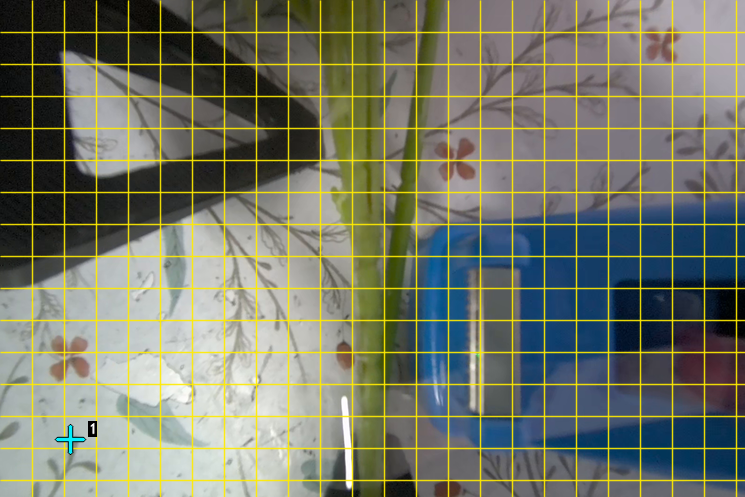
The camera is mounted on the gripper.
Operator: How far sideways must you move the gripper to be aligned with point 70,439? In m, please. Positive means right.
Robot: -0.099
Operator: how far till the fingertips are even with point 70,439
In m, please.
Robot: 0.006
